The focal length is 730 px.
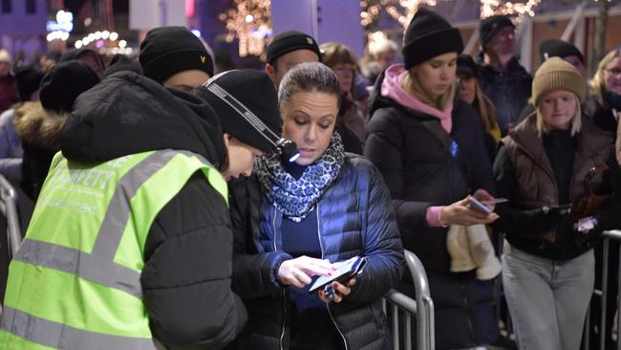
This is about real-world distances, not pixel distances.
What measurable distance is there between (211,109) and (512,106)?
5128 mm

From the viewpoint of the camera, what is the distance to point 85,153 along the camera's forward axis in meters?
2.16

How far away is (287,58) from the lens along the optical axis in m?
4.53

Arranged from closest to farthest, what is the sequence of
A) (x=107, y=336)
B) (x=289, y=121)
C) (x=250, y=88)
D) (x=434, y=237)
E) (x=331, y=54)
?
1. (x=107, y=336)
2. (x=250, y=88)
3. (x=289, y=121)
4. (x=434, y=237)
5. (x=331, y=54)

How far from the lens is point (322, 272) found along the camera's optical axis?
2635mm

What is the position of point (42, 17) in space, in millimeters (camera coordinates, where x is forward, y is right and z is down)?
(57094, -20980, -12304)

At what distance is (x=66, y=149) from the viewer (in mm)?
2211

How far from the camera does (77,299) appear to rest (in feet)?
6.87

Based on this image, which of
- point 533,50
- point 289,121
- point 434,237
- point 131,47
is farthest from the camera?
point 131,47

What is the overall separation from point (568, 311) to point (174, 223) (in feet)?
10.2

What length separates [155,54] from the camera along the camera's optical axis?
401 centimetres

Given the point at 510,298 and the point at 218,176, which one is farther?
the point at 510,298

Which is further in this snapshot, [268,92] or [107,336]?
[268,92]

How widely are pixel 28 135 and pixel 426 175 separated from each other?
2.47m

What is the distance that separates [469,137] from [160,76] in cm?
175

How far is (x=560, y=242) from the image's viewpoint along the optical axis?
4328 millimetres

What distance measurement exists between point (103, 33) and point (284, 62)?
1101 inches

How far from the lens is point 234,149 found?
8.30ft

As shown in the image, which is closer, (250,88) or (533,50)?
(250,88)

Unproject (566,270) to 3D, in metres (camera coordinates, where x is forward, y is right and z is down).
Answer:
(4.39, 1.54, 0.57)

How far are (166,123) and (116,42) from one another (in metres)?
33.7

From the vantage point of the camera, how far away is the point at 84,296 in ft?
6.76

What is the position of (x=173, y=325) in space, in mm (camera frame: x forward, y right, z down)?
(2111, -397, 436)
